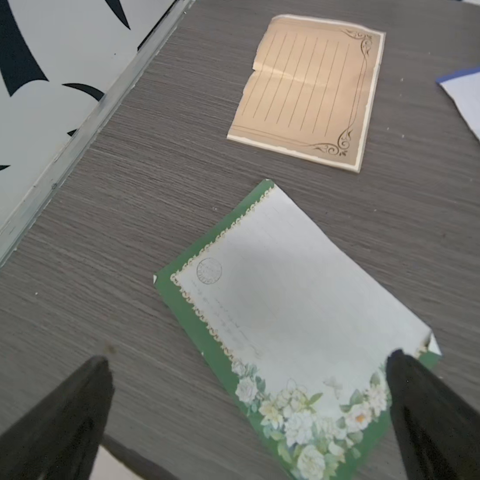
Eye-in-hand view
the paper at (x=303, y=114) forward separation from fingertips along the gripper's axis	238 mm
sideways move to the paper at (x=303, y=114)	Right by 58 mm
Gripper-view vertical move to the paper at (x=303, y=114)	Up
